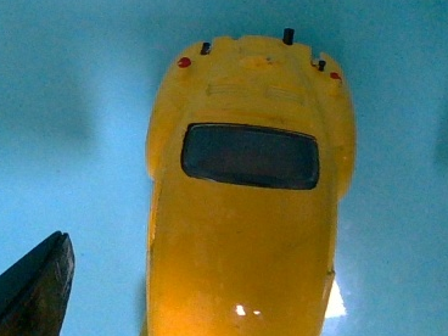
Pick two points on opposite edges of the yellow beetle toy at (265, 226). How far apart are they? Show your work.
Physical size ≈ 3.4 cm
Opposite edges: (150, 220), (336, 231)
Size in pixels = sqrt((336 - 150)^2 + (231 - 220)^2) = 186 px
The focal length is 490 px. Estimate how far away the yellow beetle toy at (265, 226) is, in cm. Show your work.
Depth = focal length * physical size / size in pixels = 490 * 3.4 / 186 = 9.0 cm
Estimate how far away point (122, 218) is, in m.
0.131
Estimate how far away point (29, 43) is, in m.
0.123
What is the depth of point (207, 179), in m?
0.084
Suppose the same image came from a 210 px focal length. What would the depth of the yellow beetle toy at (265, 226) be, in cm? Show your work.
Depth = focal length * physical size / size in pixels = 210 * 3.4 / 186 = 3.8 cm
